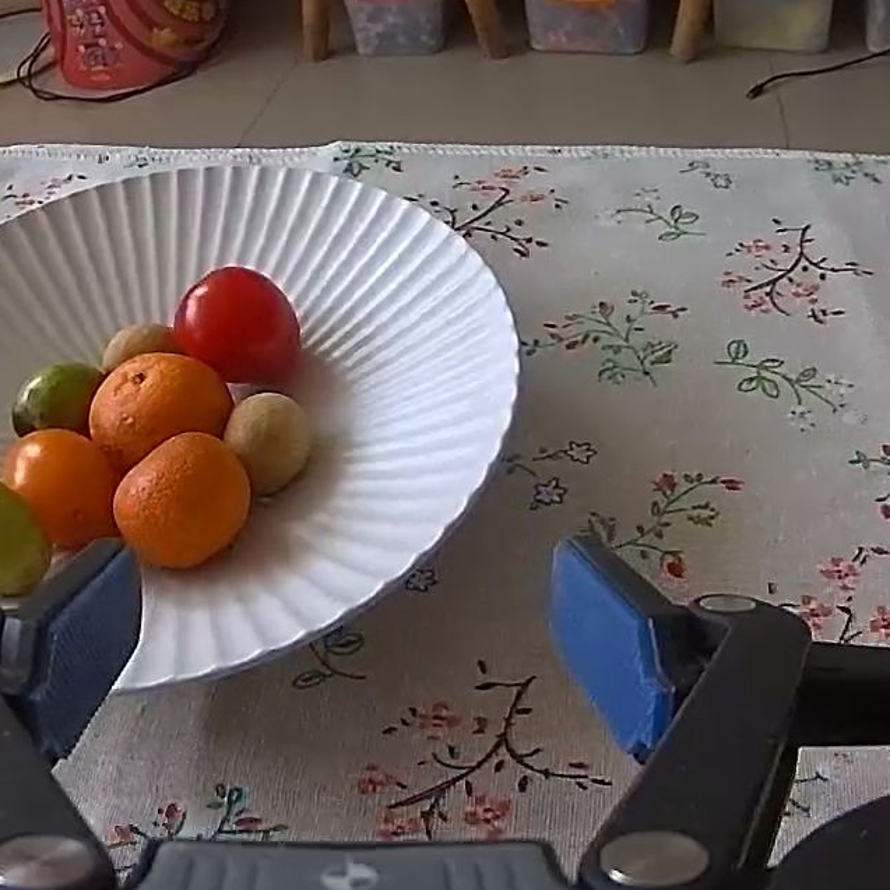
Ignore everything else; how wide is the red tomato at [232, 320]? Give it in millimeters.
Around 38 mm across.

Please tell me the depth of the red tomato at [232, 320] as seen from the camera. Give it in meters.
Roughly 0.306 m.

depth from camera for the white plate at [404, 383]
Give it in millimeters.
The camera is 295 mm from the white plate at [404, 383].

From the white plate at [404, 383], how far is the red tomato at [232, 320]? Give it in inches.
2.1 in or so.

